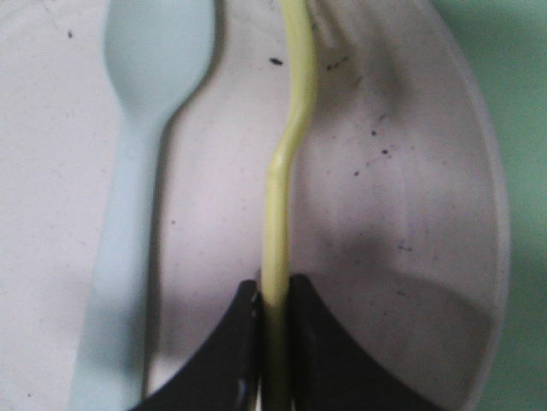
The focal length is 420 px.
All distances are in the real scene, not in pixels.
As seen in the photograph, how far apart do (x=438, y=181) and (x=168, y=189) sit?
3.08 inches

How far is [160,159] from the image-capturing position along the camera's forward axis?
0.127m

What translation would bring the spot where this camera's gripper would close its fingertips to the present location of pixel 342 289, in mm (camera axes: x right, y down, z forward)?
(18, -4, 9)

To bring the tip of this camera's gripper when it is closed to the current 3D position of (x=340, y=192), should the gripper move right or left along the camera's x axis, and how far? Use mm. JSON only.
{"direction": "right", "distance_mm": 18}

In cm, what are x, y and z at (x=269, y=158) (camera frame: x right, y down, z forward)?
(0.0, -1.1, 12.7)

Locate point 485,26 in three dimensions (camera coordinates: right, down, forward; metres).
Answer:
(0.063, -0.049, 0.124)

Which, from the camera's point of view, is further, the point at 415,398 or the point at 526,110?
the point at 526,110

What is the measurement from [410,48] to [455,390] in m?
0.097

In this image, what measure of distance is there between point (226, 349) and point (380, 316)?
59 millimetres

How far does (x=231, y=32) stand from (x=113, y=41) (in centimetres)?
3.4

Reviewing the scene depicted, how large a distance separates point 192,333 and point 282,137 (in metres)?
0.065

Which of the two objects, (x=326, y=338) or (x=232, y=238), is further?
(x=232, y=238)

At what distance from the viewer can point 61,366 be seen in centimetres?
13.1

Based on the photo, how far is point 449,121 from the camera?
4.72 inches

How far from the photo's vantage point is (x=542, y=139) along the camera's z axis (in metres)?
0.124

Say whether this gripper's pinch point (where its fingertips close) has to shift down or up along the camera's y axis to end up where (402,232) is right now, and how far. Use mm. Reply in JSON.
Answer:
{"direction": "up", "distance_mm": 21}

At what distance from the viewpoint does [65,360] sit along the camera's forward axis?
13.1cm

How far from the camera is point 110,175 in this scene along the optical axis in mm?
130

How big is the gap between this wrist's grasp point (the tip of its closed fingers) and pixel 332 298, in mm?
18

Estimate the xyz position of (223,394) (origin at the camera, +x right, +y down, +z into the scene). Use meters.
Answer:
(-0.007, 0.030, 0.065)

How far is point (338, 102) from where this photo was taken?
124mm

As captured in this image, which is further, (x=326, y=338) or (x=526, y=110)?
(x=526, y=110)

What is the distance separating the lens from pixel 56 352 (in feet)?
0.432

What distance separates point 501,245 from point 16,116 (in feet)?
0.497

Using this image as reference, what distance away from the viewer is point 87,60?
130 millimetres
